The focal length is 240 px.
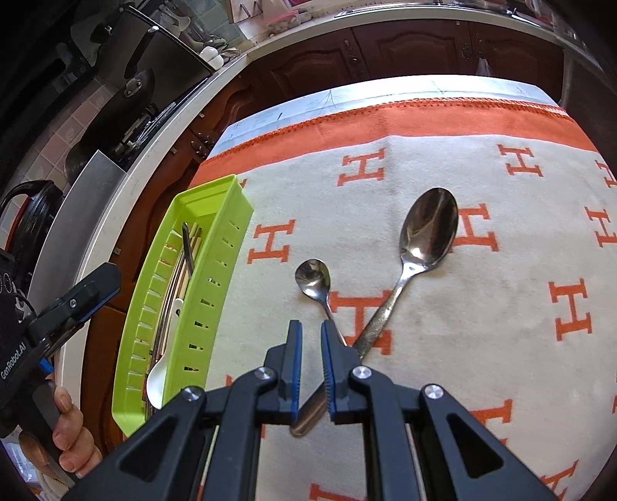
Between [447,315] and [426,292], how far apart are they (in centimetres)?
2.2

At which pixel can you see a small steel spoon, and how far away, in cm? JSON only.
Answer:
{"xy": [314, 279], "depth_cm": 18.0}

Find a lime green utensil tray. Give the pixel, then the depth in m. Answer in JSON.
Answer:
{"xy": [220, 247], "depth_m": 0.206}

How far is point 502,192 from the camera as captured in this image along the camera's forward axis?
145 millimetres

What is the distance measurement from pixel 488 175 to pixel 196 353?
0.998ft

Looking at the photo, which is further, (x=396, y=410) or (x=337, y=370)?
(x=337, y=370)

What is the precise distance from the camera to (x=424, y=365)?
126 millimetres

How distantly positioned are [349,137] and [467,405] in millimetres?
283

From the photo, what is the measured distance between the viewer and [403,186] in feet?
0.615

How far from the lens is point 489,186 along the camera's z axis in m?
0.153

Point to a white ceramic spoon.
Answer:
(162, 370)

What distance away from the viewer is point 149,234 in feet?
1.215

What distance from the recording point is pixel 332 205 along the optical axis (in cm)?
21.0

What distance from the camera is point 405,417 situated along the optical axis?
0.210ft

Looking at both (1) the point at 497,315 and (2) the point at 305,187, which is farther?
(2) the point at 305,187

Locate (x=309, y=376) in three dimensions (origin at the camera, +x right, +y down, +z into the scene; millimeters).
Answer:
(0, 78, 154)

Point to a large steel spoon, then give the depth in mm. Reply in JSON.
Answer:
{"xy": [424, 239], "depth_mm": 147}

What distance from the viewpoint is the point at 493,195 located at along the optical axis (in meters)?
0.148

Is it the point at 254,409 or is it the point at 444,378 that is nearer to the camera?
the point at 254,409

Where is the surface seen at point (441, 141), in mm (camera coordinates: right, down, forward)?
(136, -128, 191)

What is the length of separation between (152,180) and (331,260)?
15.58 inches
